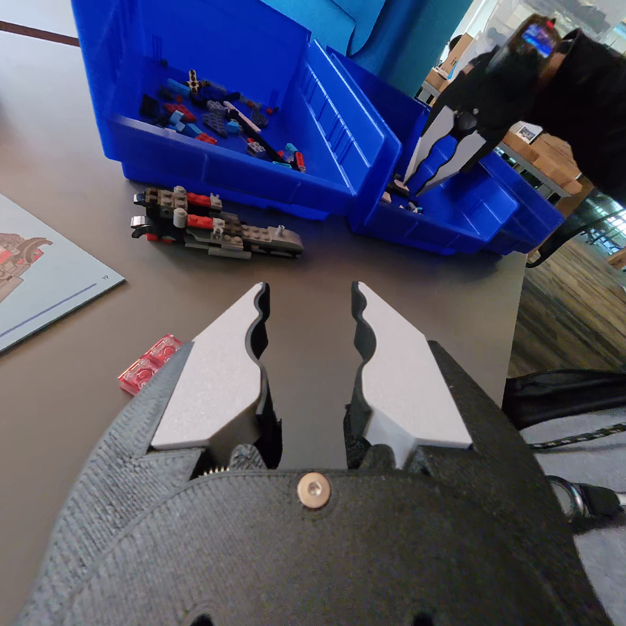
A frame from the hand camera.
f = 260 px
measured depth of the black bag at x=569, y=393 (cm): 26
measured depth of the instruction booklet at x=44, y=271 (cm): 15
closer to viewer the surface at x=606, y=87 vs the surface at x=528, y=70: surface at x=528, y=70
the surface at x=595, y=173 range from camera (cm): 35
the surface at x=126, y=149 camera distance (cm): 18
